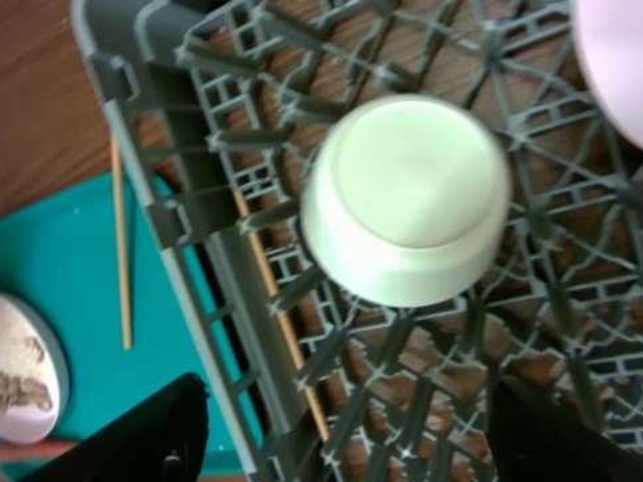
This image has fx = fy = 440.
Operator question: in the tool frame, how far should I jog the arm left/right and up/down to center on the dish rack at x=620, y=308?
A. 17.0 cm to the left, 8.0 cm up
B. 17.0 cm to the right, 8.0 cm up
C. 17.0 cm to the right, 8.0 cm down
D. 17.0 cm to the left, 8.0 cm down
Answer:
C
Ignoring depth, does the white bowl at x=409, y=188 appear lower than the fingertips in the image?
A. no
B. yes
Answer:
A
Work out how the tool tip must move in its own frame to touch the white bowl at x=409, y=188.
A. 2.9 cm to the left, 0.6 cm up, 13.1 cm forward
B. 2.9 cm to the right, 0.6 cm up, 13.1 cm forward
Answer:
B
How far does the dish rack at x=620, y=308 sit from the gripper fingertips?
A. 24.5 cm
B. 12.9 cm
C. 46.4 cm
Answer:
A
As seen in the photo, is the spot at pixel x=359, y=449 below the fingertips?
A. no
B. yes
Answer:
B
